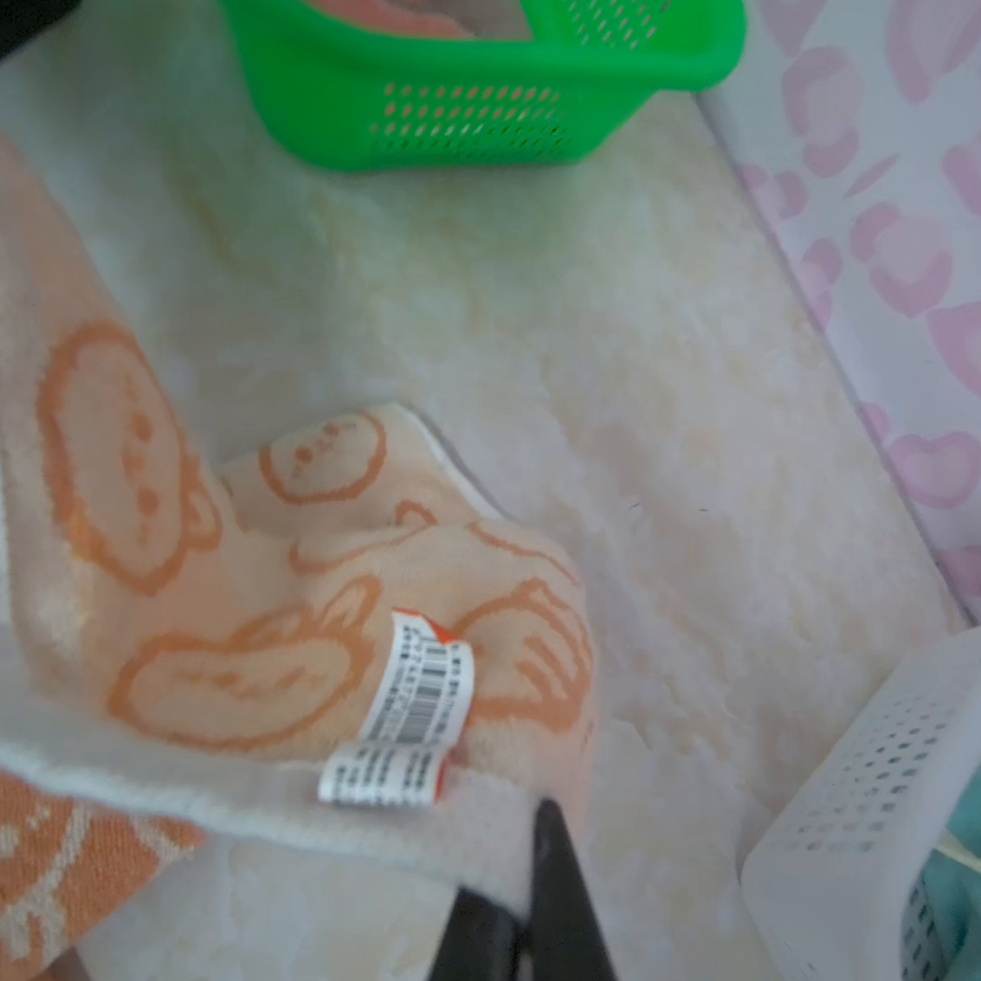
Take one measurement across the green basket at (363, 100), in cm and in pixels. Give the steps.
True span ≈ 21.2 cm
Edges: (246, 77), (724, 77)
Span in pixels = 724 − 246 = 478 px
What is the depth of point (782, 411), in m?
0.383
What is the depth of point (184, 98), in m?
0.266
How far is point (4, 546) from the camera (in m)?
0.094
